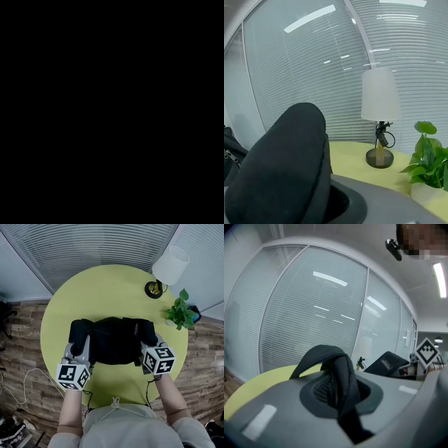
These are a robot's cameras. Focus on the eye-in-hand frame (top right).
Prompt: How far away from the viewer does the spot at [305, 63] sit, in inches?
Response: approx. 23.6 in

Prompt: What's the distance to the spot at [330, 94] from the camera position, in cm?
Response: approx. 62.1 cm

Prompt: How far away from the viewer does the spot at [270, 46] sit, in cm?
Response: approx. 60.2 cm

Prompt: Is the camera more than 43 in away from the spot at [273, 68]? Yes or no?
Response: no

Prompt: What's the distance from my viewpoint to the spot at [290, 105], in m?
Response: approx. 0.685 m

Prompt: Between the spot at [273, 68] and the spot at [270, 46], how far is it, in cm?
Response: approx. 22.0 cm

